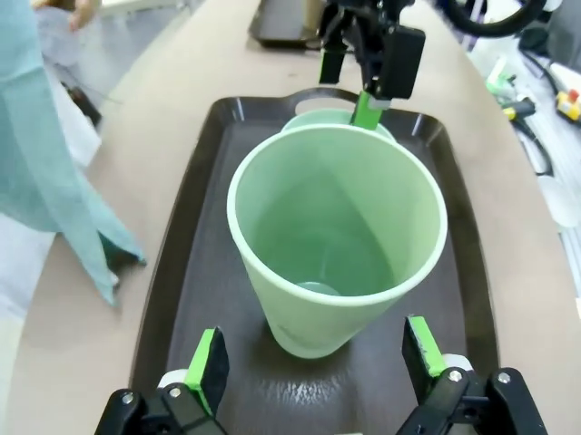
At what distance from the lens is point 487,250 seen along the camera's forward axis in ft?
1.008

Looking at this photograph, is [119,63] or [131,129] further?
[119,63]

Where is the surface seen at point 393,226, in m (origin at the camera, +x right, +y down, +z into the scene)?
(0.054, 0.002, 0.166)

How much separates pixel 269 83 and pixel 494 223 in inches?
13.89

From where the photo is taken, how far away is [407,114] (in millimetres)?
381

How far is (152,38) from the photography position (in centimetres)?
238.7

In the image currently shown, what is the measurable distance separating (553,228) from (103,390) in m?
0.519

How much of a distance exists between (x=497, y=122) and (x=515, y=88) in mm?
458

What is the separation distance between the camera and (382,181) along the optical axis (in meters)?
0.160

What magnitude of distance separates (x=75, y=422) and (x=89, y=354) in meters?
0.065

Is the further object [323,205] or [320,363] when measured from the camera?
[320,363]

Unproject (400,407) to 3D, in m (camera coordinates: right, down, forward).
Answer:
(0.087, 0.145, 0.221)

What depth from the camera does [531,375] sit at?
0.230 m

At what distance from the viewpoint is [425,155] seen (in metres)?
0.372

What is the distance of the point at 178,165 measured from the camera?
355mm

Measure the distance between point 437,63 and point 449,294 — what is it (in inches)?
17.85

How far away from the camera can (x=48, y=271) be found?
0.275m

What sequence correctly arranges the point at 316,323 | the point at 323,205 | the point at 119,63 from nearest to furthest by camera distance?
the point at 316,323, the point at 323,205, the point at 119,63

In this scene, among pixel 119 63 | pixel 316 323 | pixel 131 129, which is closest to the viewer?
pixel 316 323

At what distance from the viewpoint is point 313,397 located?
0.226 m

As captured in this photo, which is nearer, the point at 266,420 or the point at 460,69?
the point at 266,420

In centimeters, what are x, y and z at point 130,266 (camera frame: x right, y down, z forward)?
(-15.1, 4.2, 28.5)

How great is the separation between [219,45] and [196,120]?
218 millimetres
